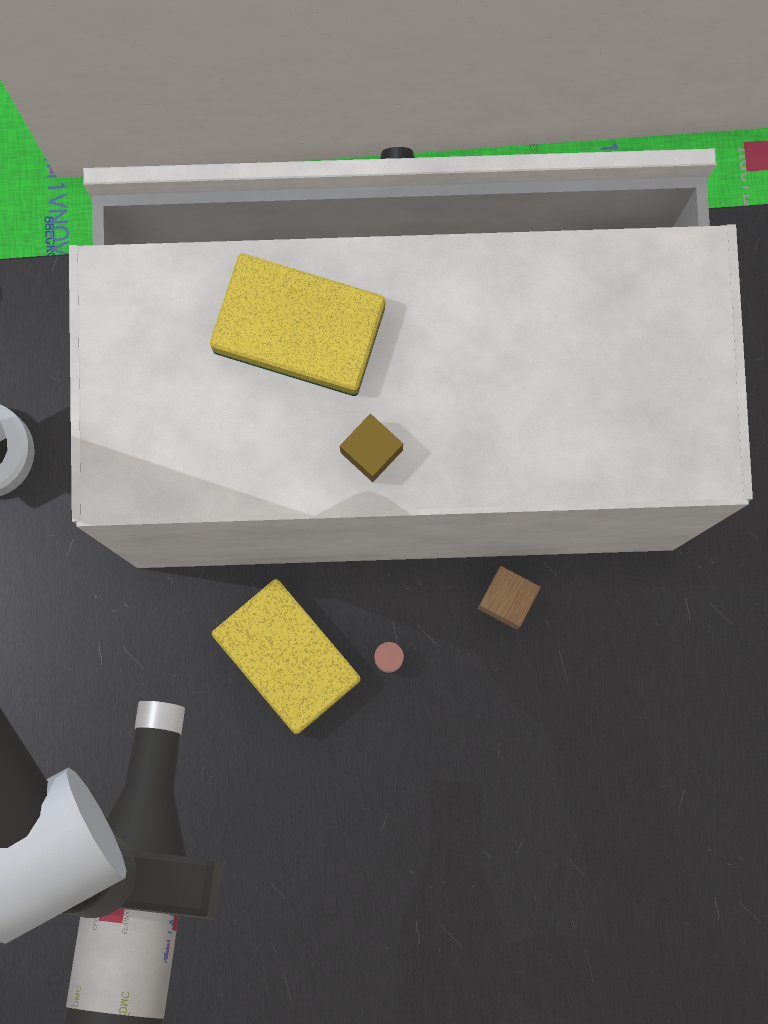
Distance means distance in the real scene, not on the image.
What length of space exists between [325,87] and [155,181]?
92.7cm

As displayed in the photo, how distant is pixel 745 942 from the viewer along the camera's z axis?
1450 millimetres

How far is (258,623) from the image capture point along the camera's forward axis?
4.727 feet

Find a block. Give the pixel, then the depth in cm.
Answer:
[509, 597], 144.7 cm

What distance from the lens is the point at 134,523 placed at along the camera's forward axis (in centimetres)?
118.5

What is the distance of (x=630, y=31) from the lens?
200.1 cm

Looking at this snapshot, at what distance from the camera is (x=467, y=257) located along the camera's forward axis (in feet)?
3.967

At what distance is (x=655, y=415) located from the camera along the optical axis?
3.923 feet

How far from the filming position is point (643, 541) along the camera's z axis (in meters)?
1.409

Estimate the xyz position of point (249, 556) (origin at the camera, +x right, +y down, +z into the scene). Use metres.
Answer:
(-0.110, 0.036, 1.422)

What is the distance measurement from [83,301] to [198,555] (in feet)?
0.897

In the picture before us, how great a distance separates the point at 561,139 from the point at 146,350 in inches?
50.70

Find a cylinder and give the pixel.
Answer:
[388,657]

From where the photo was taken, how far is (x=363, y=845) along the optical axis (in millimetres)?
1458

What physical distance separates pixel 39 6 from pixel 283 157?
0.577m

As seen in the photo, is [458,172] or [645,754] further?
[645,754]

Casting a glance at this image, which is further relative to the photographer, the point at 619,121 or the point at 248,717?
the point at 619,121

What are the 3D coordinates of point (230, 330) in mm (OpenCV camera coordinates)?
(-104, -123, 1176)

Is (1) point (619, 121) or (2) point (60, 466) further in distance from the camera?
(1) point (619, 121)
